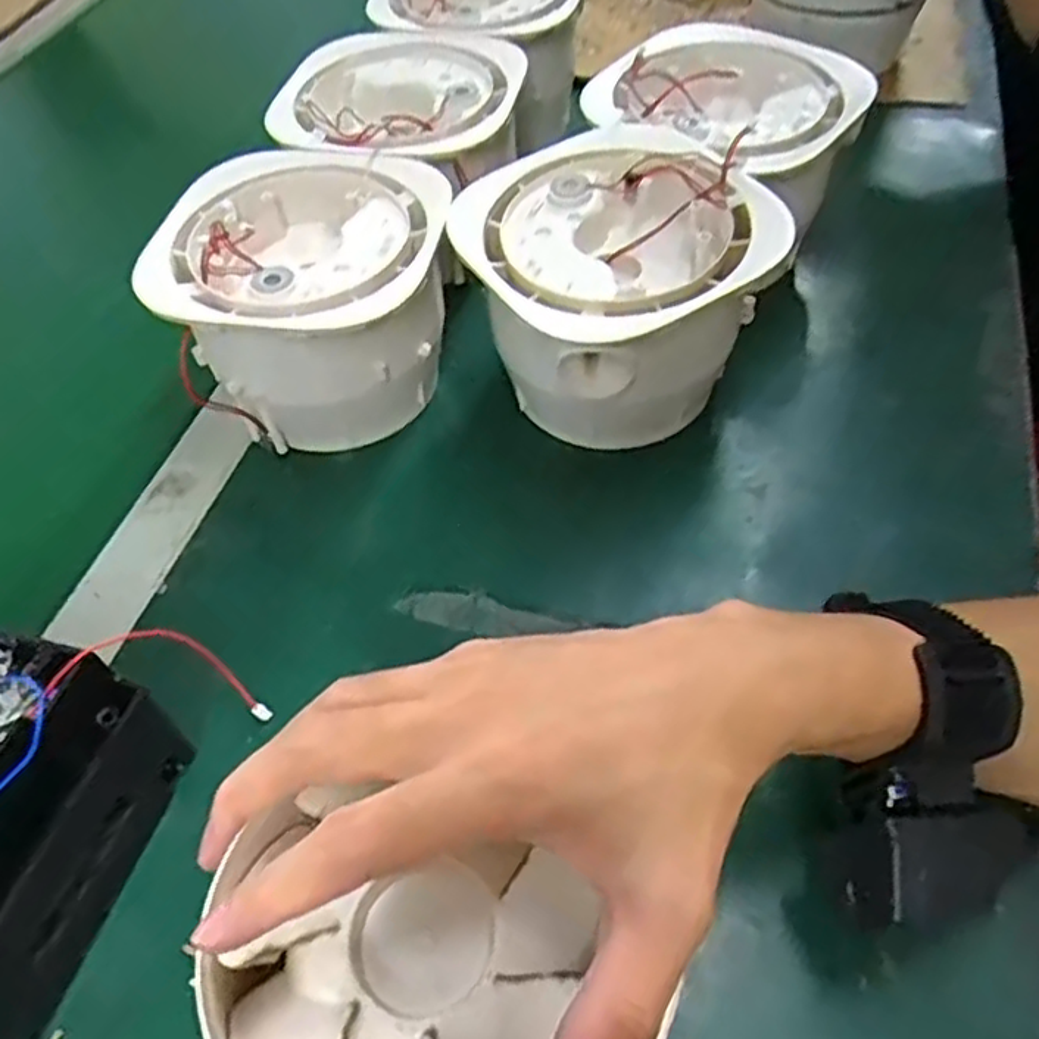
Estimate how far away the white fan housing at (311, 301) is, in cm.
44.7
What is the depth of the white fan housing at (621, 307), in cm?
42.8
